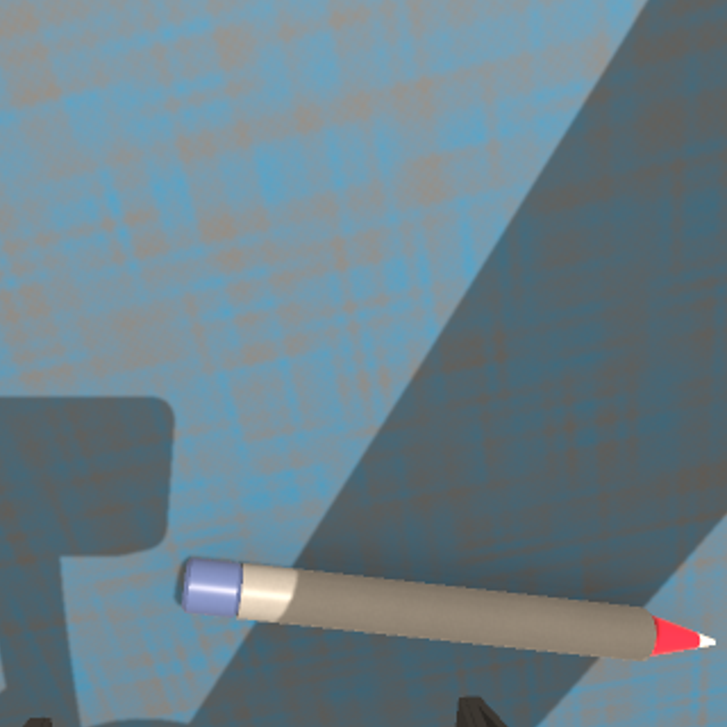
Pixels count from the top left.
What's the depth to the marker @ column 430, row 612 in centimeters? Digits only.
16.6
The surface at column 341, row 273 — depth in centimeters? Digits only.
14.6
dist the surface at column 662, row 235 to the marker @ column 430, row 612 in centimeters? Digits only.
8.5
